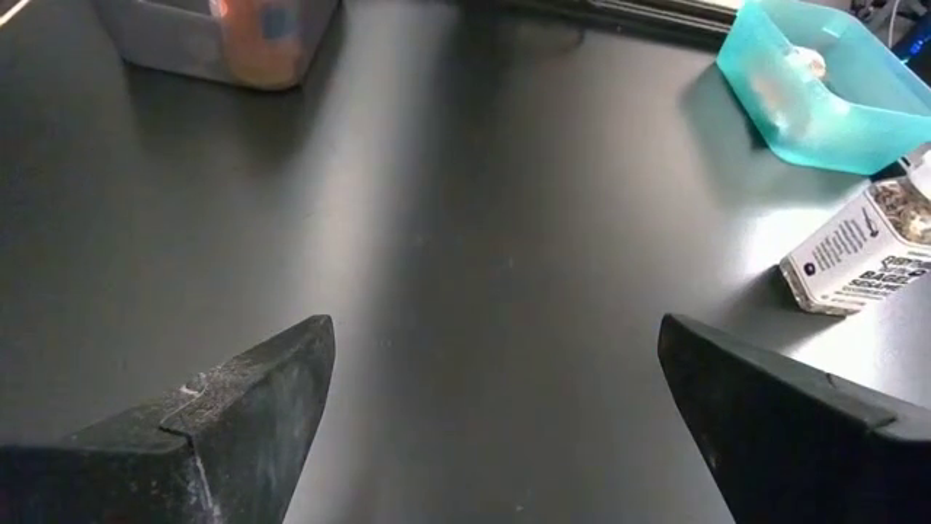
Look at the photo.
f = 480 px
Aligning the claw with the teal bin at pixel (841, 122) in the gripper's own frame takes 29cm to the right and 2cm up.
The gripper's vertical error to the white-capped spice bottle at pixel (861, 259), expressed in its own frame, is 4cm down.
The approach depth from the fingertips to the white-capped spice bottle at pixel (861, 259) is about 16cm.
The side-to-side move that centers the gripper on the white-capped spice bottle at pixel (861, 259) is 22cm to the right.
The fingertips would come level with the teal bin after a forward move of 29cm.
